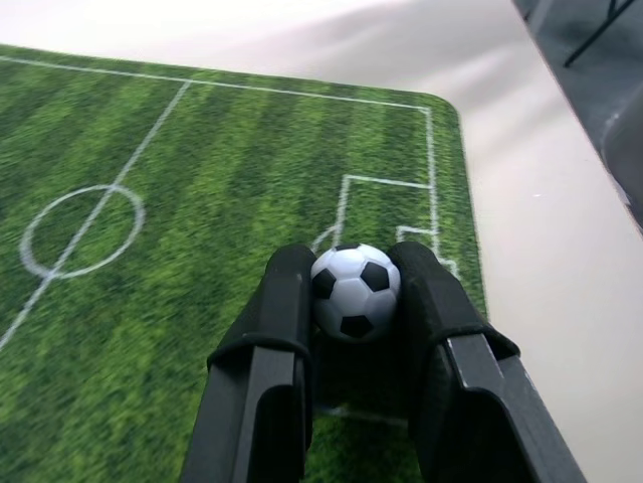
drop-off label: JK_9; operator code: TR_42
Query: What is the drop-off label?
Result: JK_9
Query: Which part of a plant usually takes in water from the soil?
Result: The roots
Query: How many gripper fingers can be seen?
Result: There are two gripper fingers in view.
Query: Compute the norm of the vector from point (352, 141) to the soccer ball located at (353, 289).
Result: Roughly 9.4 cm in a straight line.
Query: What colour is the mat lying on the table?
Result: The mat is green with white lines.
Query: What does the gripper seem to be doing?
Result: It seems to be picking up or placing a small toy football on a mat printed like a pitch.
